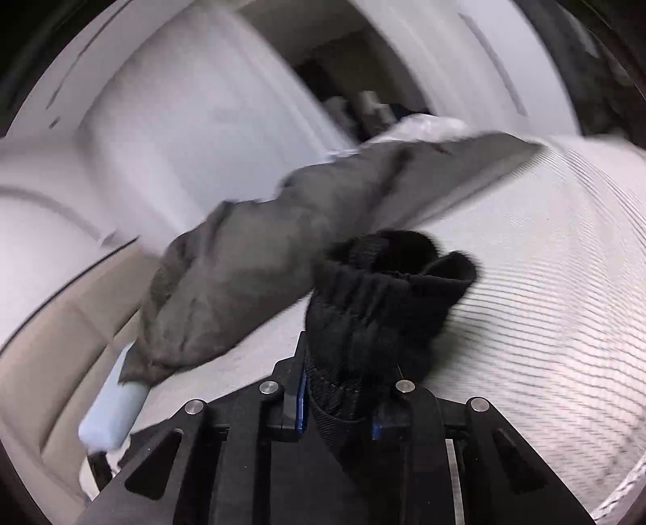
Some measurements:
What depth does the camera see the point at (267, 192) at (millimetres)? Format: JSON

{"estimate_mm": 1775}

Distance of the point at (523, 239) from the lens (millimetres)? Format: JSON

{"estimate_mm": 277}

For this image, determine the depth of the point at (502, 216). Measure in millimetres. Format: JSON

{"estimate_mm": 352}

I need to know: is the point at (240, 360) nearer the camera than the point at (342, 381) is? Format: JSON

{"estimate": false}

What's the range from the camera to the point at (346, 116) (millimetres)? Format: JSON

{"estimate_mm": 2803}

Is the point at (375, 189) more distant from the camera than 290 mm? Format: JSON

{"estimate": true}

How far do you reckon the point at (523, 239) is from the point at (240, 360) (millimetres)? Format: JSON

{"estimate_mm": 624}

